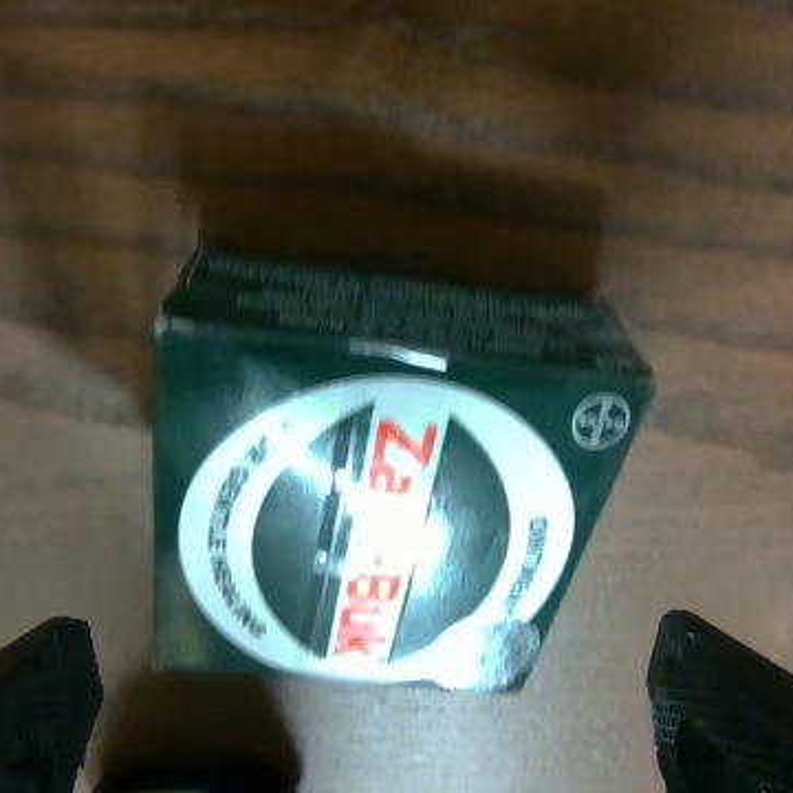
1. how far left or right do the fingers have to go to be in line with the green Zam-Buk box at 397,417
right: 6 millimeters
2. Compute the distance along the gripper's forward axis from the finger tips to the green Zam-Buk box at 397,417.
9 millimeters
